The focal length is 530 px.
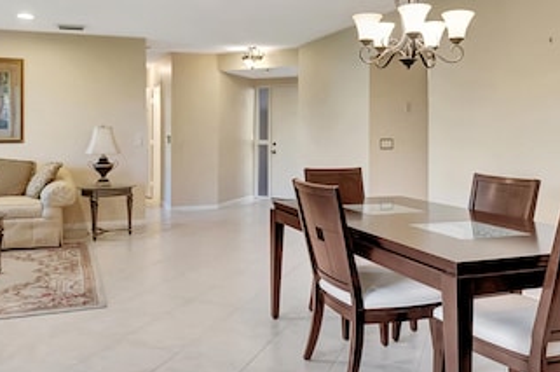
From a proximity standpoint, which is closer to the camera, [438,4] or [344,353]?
[344,353]

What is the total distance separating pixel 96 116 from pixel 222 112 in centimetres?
233

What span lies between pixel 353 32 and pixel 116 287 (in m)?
3.56

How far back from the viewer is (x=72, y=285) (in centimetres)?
388

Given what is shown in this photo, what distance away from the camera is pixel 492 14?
12.7 feet

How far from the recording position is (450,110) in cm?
433

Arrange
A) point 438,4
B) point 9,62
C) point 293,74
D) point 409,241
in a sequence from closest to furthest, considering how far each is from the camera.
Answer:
point 409,241 → point 438,4 → point 9,62 → point 293,74

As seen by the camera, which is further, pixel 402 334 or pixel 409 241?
pixel 402 334

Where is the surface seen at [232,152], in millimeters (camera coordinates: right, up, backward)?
(-765, 539, -8273)

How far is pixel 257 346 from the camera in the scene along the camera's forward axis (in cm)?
292

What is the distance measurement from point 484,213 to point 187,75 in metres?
5.54

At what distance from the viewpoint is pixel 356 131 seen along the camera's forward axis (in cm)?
580

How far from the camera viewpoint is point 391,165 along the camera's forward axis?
580cm

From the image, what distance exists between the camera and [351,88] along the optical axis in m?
5.80

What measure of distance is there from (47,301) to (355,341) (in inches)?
86.5

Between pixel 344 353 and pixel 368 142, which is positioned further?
pixel 368 142

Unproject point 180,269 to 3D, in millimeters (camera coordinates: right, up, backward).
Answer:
(-843, -686, -4425)

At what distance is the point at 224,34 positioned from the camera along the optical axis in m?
5.91

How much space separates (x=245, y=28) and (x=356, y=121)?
1.58 meters

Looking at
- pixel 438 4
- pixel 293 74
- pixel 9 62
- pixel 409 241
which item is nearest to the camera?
pixel 409 241

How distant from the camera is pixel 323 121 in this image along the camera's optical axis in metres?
6.45

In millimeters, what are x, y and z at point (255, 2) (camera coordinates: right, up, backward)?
(-221, 1611, -4496)

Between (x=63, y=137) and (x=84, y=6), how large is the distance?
1910 mm
